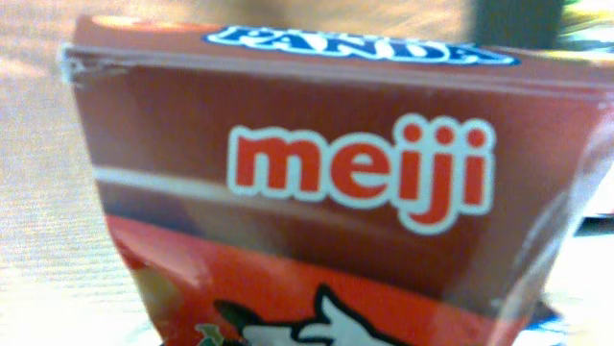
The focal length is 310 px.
Operator: How far off is the surface at (25, 317) from whoever took this picture?
Robot: 24 cm.
Operator: How far off is the surface at (43, 185) from whoever took this picture?
Robot: 21 cm.
Operator: How far off is the surface at (359, 15) from whoever took this picture?
Robot: 21 cm.
Operator: How far off is the surface at (599, 252) from whoever took this picture?
Robot: 28 cm.
Operator: How far off is the surface at (27, 205) from whoever took this picture?
Robot: 21 cm.
